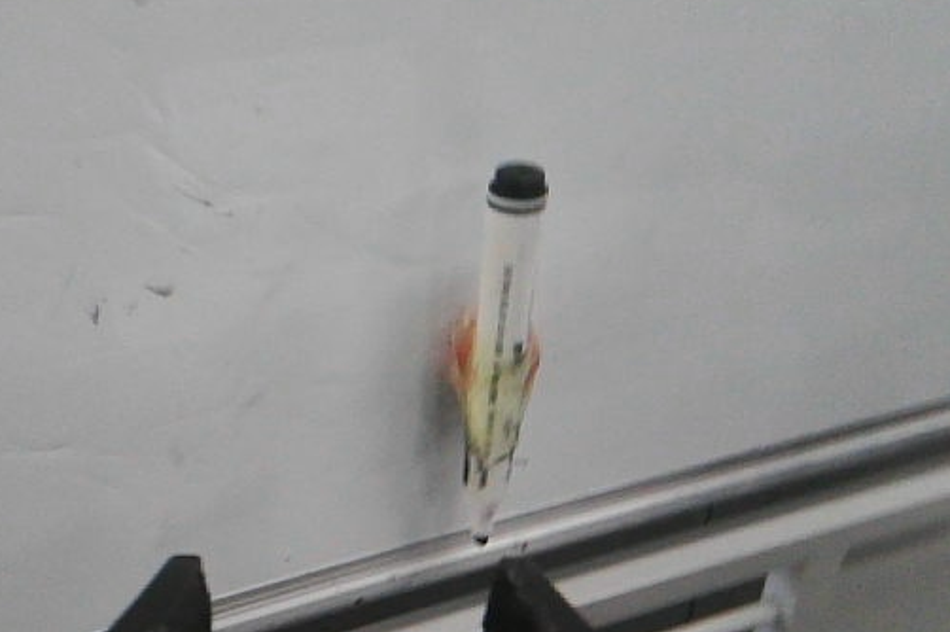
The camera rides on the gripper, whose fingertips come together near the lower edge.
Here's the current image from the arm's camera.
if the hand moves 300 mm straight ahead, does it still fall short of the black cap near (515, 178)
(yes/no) no
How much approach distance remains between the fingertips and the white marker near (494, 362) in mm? around 146 mm
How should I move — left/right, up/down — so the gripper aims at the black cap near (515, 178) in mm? right 43 mm and up 32 mm
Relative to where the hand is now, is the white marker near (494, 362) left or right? right
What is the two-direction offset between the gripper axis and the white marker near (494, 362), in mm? right 43 mm and down 21 mm
